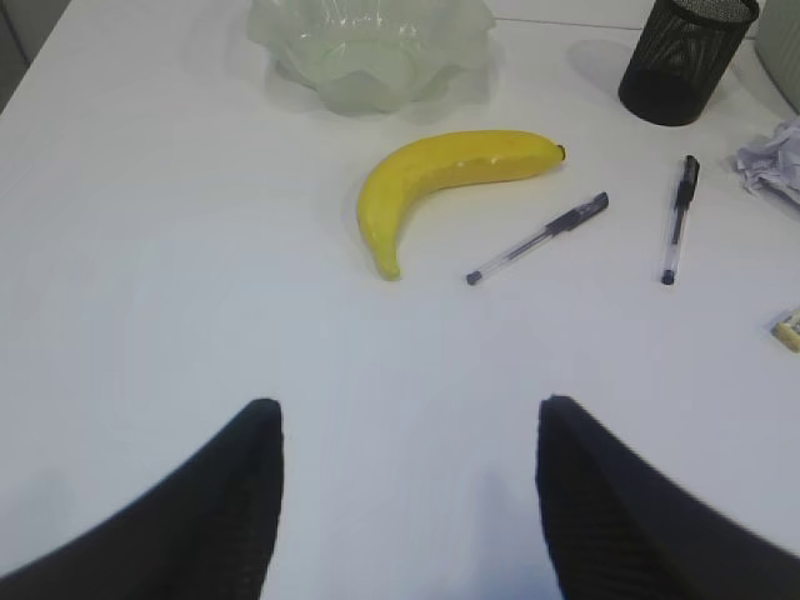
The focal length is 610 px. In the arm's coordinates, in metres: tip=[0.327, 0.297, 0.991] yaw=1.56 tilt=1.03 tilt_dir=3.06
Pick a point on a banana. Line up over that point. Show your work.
Banana: at (439, 180)
Going straight down, the gripper lands: below the image
Error right in the image ~ 0.051 m
Error up in the image ~ 0.301 m
Image right, in the arm's axes = (cos(yaw), sin(yaw)) = (cos(1.56), sin(1.56)) = (0.011, 1.000)
Image up, in the arm's axes = (-sin(yaw), cos(yaw)) = (-1.000, 0.011)
Move = error right * image right + error up * image up = 0.051 * (0.011, 1.000) + 0.301 * (-1.000, 0.011) = (-0.300, 0.054) m
New position = tip + move = (0.327, 0.297) + (-0.300, 0.054) = (0.027, 0.351) m
Distance to move = sqrt((-0.300)**2 + 0.054**2) = 0.305 m
Lined up to begin with (within 0.02 m)? 0.305 >= 0.02, so no
